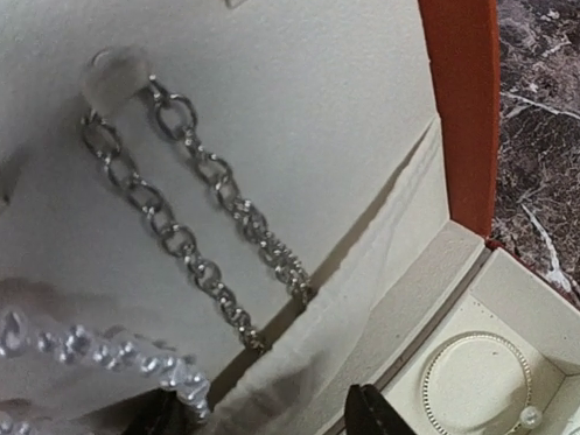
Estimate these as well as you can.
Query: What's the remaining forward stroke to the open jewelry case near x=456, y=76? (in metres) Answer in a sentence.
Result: In the pointing direction, the distance still to close between the jaws and the open jewelry case near x=456, y=76 is 0.037 m.
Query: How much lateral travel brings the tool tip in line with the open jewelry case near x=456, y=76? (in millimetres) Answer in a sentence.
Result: The TCP must translate sideways to align with the open jewelry case near x=456, y=76, by 51 mm right.
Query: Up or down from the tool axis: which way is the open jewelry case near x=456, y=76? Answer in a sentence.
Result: In gripper coordinates, the vertical direction toward the open jewelry case near x=456, y=76 is up.
